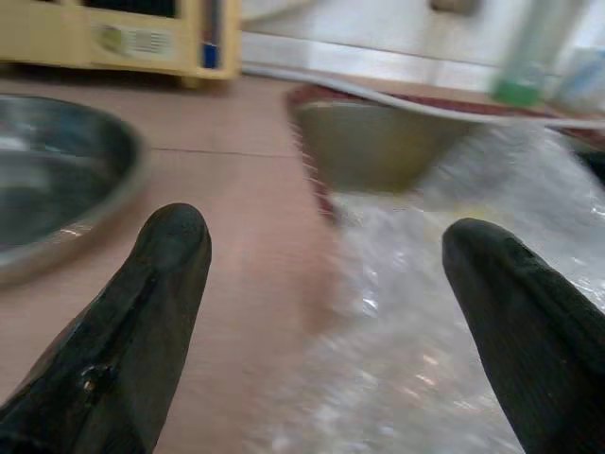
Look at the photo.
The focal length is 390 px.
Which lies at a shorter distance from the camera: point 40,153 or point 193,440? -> Point 193,440
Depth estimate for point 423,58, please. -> 52.3 cm
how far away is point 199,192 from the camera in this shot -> 22.5 cm
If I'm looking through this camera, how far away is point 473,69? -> 54.6 cm
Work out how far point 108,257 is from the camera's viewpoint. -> 16.7 cm
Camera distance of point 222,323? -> 14.6 cm
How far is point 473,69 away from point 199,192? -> 48.7 cm
